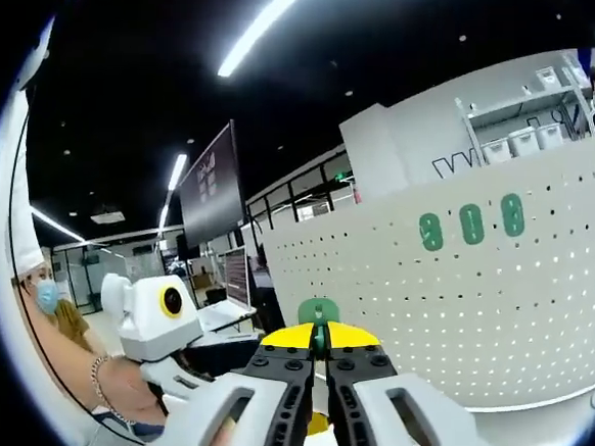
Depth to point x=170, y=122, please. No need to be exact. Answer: approx. 219 centimeters
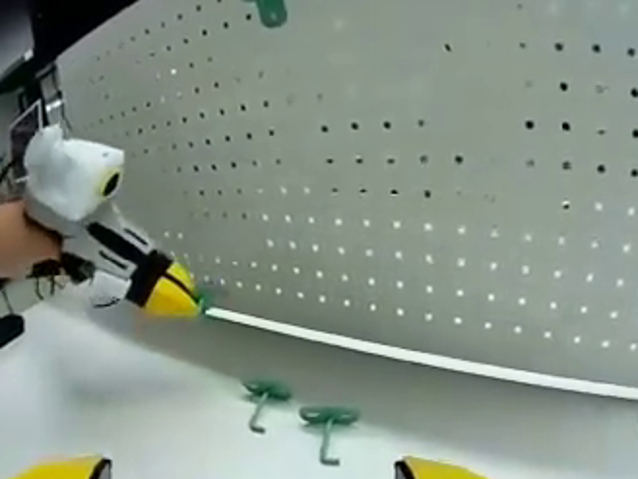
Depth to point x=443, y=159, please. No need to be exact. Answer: approx. 28 centimeters
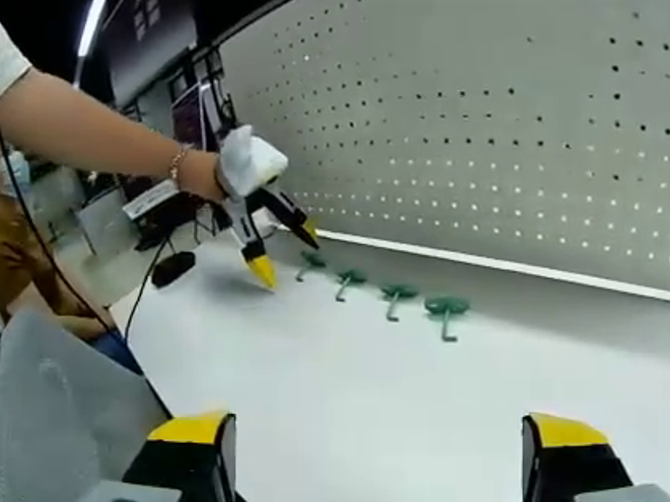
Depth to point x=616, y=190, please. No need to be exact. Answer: approx. 23 centimeters
